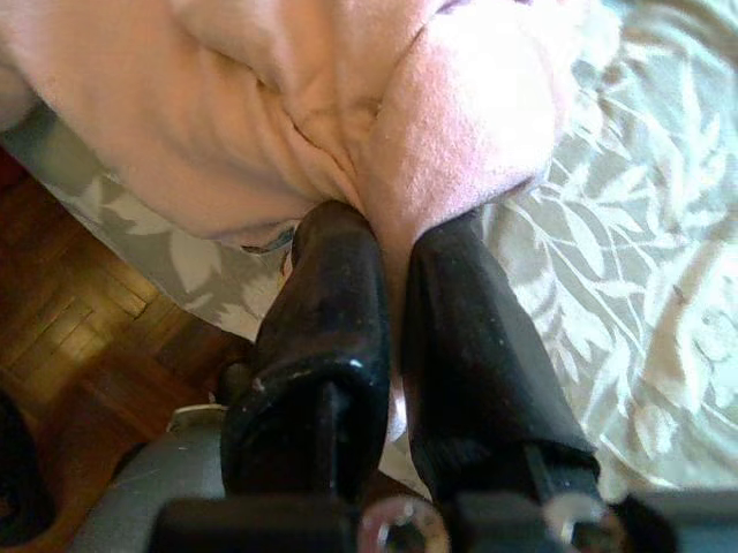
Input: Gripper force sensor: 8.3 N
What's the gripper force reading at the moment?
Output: The gripper force sensor reads 8.3 N.
Input: So how far away from us is the grey leaf-patterned sheet at pixel column 611, row 288 in this picture?
Output: 189 mm
Input: Say how far the point at column 97, row 139 is from the grey leaf-patterned sheet at pixel column 611, row 288.
Output: 189 mm
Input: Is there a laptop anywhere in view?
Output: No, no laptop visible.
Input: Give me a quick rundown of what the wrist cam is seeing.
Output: The view looks down past two black fingers at a bunched-up pink cloth on a pale grey-green sheet with a white leaf print. Wooden parquet flooring shows at the left, with some dark objects and a grey rounded thing near the lower left. Bright light washes out part of the cloth.
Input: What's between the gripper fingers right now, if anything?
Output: A fold of soft pink fabric is pinched between them.
